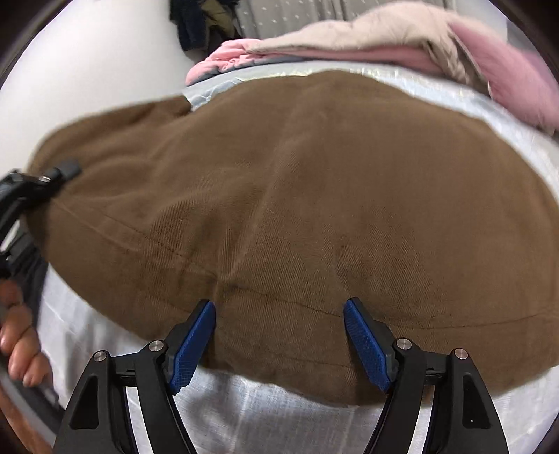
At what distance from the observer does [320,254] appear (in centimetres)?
11.3

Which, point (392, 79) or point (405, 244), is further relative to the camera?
point (392, 79)

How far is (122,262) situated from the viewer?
12.1 centimetres

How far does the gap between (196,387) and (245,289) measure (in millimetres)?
73

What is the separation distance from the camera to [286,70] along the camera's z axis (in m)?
0.483

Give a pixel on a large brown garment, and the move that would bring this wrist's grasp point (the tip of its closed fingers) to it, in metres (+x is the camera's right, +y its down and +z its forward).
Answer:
(297, 195), offset (0.009, -0.065, -0.001)

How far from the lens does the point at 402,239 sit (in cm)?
11.0

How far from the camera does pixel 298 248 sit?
0.115m

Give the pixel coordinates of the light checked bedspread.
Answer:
(244, 411)

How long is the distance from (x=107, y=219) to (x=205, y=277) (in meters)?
0.108

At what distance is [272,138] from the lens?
15.8cm

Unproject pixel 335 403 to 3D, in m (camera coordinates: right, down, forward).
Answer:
(0.029, 0.084, 0.088)

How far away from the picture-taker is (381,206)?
12.1 cm

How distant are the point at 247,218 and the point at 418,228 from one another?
0.103 meters

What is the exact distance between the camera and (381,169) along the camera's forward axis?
13.1cm

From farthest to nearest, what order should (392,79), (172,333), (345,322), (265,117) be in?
1. (392,79)
2. (265,117)
3. (345,322)
4. (172,333)

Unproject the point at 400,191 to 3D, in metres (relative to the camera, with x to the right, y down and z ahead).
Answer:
(0.078, -0.034, 0.122)

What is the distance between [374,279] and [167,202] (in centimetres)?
14.2

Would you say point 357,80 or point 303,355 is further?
point 357,80
